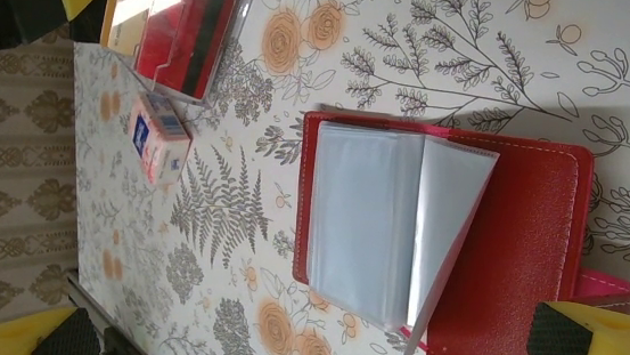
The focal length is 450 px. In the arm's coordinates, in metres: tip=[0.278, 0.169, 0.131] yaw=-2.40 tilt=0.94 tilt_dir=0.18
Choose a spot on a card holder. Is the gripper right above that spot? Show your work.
Card holder: pixel (517, 258)
Spot straight below the gripper: (516, 255)
Offset right in the image ≈ 0.000 m
Offset up in the image ≈ -0.001 m
Image right, in the arm's axes = (cos(yaw), sin(yaw)) = (cos(-2.40), sin(-2.40)) = (-0.737, -0.675)
Image up, in the arm's axes = (-sin(yaw), cos(yaw)) = (0.675, -0.737)
Move = offset right × image right + offset up × image up = 0.000 × (-0.737, -0.675) + (-0.001) × (0.675, -0.737) = (-0.001, 0.001) m
Target = tip + move = (0.278, 0.169) + (-0.001, 0.001) = (0.277, 0.170) m
Distance to move = √((-0.001)² + 0.001²) = 0.001 m
Lined up (within 0.02 m)? 0.001 < 0.02, so yes
